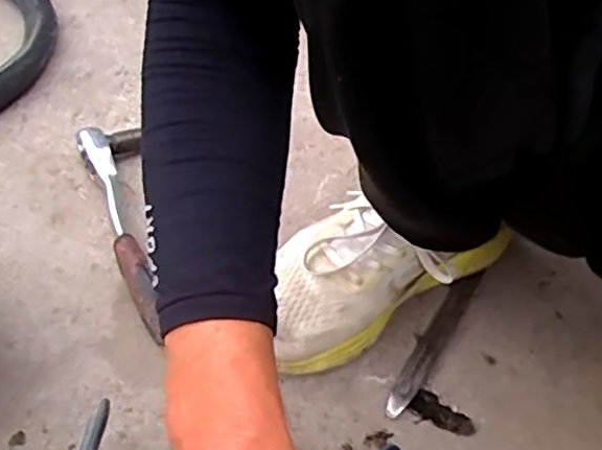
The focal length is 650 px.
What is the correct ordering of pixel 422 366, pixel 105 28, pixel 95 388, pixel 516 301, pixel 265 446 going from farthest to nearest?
pixel 105 28 → pixel 516 301 → pixel 422 366 → pixel 95 388 → pixel 265 446

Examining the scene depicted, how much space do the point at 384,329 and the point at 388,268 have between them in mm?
72

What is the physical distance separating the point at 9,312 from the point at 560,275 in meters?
0.484

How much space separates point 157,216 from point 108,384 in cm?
23.2

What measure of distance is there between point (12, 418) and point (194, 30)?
33.6 cm

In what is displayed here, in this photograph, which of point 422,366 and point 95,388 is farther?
point 422,366

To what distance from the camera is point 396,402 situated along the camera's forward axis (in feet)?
1.680

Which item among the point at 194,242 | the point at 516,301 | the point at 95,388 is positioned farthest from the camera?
the point at 516,301

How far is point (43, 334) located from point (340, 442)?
25.5cm

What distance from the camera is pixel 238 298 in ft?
0.916

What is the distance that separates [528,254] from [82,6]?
59.0cm

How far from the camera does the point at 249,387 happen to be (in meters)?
0.266

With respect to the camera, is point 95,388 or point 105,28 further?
point 105,28

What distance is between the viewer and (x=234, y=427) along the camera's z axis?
0.853 feet

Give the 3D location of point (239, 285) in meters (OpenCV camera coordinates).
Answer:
(-0.027, 0.027, 0.283)

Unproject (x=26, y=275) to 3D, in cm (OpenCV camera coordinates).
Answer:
(-24.0, 4.4, 54.1)

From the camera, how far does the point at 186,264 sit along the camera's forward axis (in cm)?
28.3

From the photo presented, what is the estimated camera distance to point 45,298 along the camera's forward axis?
1.746ft

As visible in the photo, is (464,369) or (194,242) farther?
(464,369)

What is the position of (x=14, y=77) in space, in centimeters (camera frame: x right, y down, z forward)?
(-30.1, -15.5, 65.2)

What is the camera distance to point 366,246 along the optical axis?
0.507 m

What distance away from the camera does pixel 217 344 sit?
27.0cm

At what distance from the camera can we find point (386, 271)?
50.4 cm
